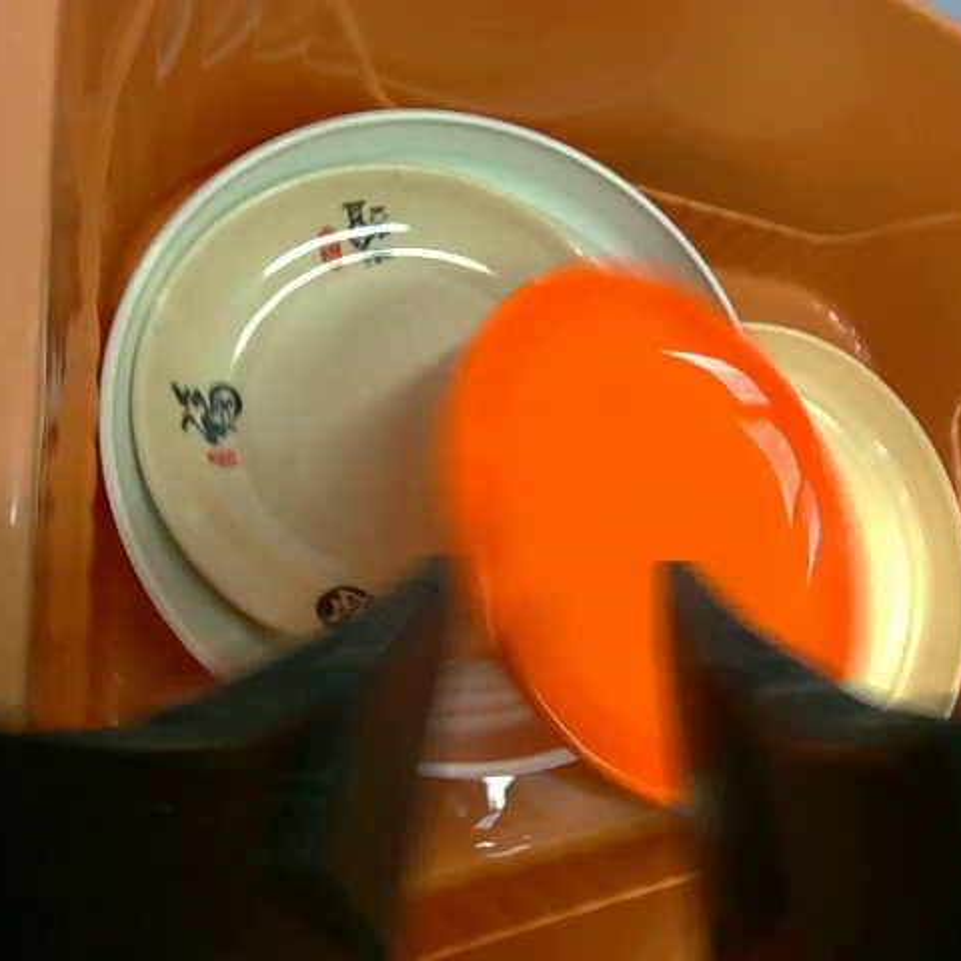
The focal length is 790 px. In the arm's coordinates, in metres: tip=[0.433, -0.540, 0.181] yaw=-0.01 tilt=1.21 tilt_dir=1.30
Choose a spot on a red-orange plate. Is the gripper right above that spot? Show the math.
Red-orange plate: pixel (639, 501)
Spot straight below the gripper: (461, 594)
Gap right in the image ≈ 0.050 m
Gap up in the image ≈ 0.027 m
Image right, in the arm's axes = (cos(yaw), sin(yaw)) = (cos(-0.01), sin(-0.01)) = (1.000, -0.010)
Image up, in the arm's axes = (-sin(yaw), cos(yaw)) = (0.010, 1.000)
Move = gap right × image right + gap up × image up = 0.050 × (1.000, -0.010) + 0.027 × (0.010, 1.000) = (0.050, 0.026) m
Goal = tip + move = (0.433, -0.540) + (0.050, 0.026) = (0.483, -0.514) m
Length of the move = √(0.050² + 0.026²) = 0.056 m
Lined up (within 0.02 m)? 0.056 ≥ 0.02, so no
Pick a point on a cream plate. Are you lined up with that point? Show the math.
Cream plate: pixel (899, 521)
Spot straight below the gripper: (461, 594)
Gap right in the image ≈ 0.221 m
Gap up in the image ≈ 0.048 m
Image right, in the arm's axes = (cos(yaw), sin(yaw)) = (cos(-0.01), sin(-0.01)) = (1.000, -0.010)
Image up, in the arm's axes = (-sin(yaw), cos(yaw)) = (0.010, 1.000)
Move = gap right × image right + gap up × image up = 0.221 × (1.000, -0.010) + 0.048 × (0.010, 1.000) = (0.221, 0.046) m
Goal = tip + move = (0.433, -0.540) + (0.221, 0.046) = (0.654, -0.494) m
Length of the move = √(0.221² + 0.046²) = 0.226 m
Lined up (within 0.02 m)? 0.226 ≥ 0.02, so no
